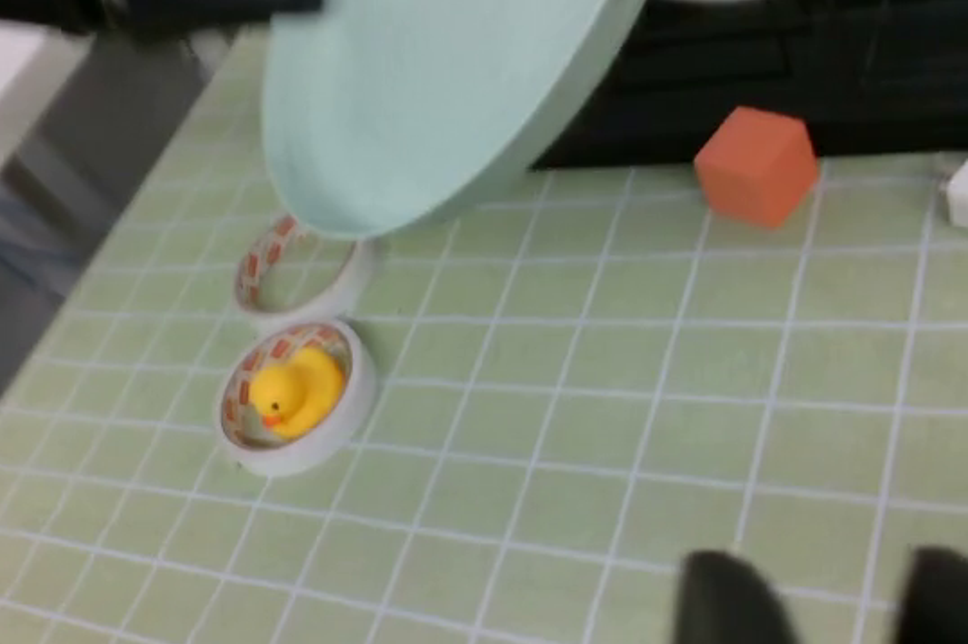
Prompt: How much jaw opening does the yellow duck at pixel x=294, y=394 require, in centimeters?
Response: 4.8

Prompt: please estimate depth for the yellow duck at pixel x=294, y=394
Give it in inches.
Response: 21.9

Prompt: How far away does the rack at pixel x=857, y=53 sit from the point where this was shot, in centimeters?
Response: 51.2

